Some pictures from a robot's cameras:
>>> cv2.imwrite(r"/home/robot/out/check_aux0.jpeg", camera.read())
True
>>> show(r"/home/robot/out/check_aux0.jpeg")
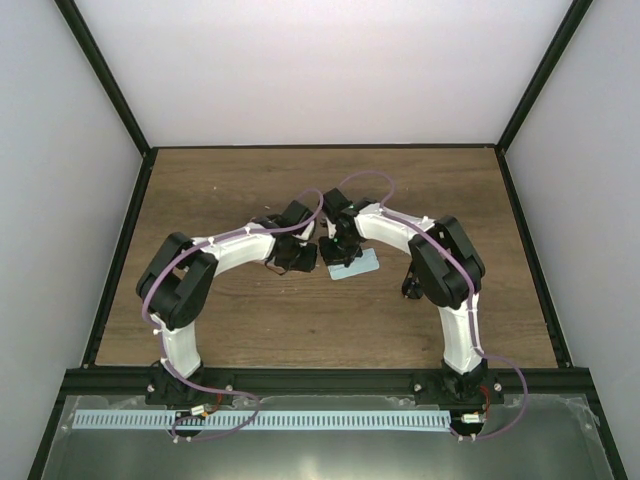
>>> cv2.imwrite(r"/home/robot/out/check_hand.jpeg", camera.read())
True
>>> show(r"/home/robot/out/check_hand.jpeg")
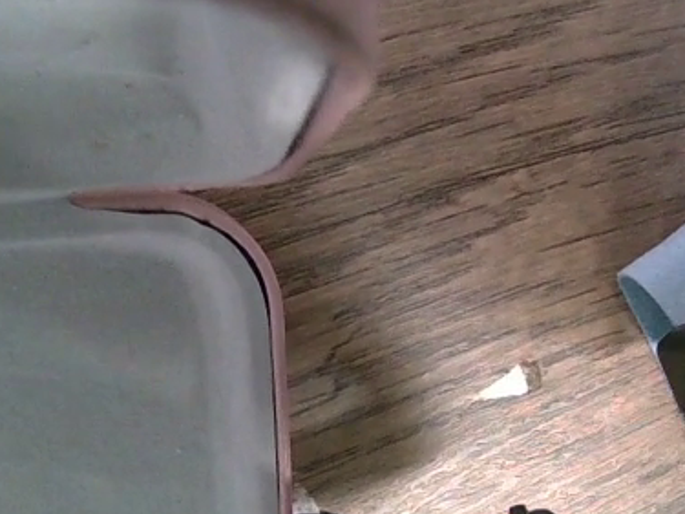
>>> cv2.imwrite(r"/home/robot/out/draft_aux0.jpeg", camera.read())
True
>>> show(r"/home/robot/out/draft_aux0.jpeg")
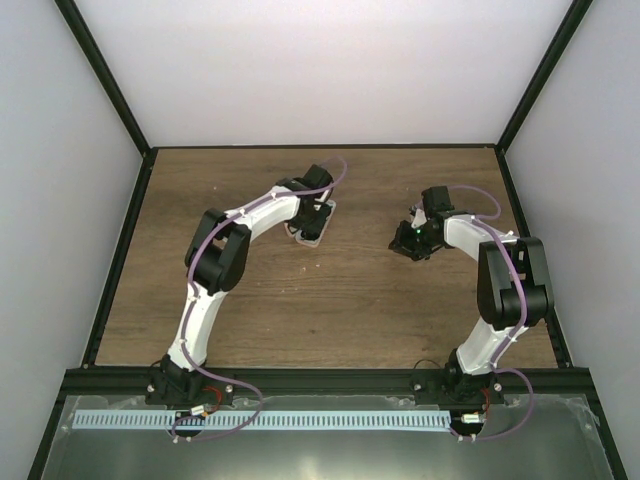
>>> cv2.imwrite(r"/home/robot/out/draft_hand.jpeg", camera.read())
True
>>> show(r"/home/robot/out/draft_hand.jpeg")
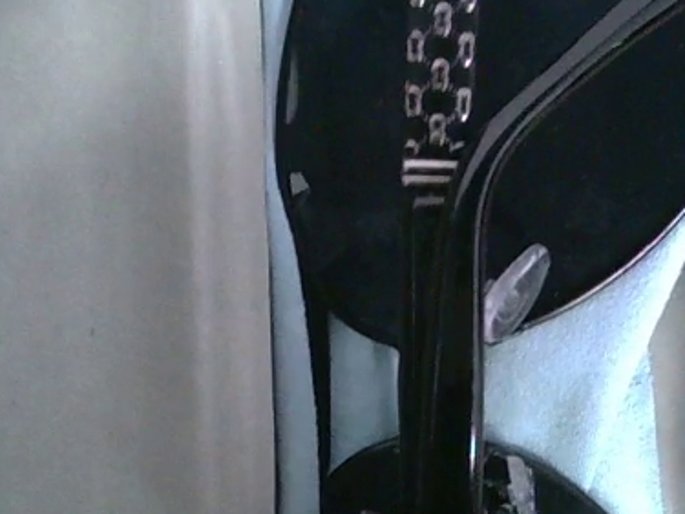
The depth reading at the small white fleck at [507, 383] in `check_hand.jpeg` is 11.2 cm.
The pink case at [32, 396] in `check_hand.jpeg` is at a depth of 10.0 cm.
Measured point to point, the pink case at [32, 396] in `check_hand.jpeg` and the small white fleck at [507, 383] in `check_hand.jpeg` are 6.9 cm apart.
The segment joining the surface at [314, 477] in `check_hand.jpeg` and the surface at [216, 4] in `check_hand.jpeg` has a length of 7.2 cm.
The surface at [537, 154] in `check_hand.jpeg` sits 10.8 cm from the camera.
